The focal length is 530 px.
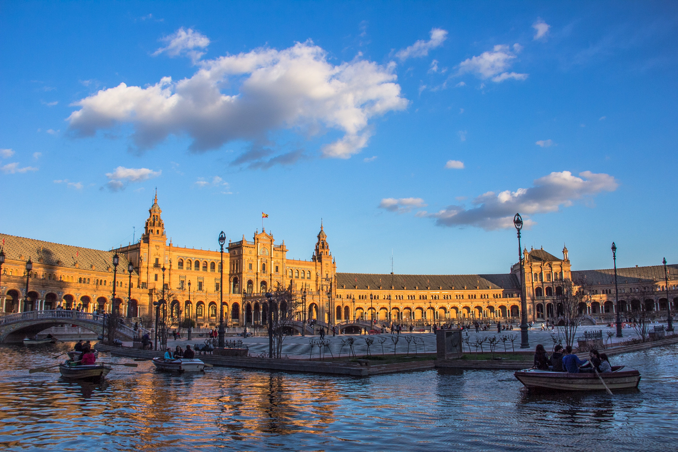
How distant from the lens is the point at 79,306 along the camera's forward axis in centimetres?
7781

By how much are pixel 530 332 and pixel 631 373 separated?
4820 centimetres

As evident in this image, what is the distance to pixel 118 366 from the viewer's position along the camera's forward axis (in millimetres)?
30625

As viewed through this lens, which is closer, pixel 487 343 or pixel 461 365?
pixel 461 365

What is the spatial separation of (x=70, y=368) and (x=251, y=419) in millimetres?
12856

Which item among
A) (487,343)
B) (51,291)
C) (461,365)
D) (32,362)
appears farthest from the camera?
(51,291)

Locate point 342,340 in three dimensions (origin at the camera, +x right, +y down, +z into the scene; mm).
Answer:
(327, 11006, 51250)

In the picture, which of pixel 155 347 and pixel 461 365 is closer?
pixel 461 365

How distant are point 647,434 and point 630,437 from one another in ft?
1.96

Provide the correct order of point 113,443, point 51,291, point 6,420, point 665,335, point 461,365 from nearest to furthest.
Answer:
point 113,443
point 6,420
point 461,365
point 665,335
point 51,291

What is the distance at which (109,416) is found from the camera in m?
15.3

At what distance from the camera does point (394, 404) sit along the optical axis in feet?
54.0

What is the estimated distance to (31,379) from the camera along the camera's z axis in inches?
971

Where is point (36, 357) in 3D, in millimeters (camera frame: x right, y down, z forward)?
(-21590, 9361, 38031)

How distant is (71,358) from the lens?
1125 inches

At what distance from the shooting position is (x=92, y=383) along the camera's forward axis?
22.8 metres

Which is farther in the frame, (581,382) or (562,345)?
(562,345)

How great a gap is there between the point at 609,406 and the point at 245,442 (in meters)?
10.6

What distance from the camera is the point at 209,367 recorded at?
2916 centimetres

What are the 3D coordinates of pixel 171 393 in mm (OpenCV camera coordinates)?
(-6190, 6190, 19703)

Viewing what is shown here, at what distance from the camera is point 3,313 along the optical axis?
221 feet

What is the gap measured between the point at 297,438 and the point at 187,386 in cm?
1085

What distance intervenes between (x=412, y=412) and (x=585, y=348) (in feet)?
60.9
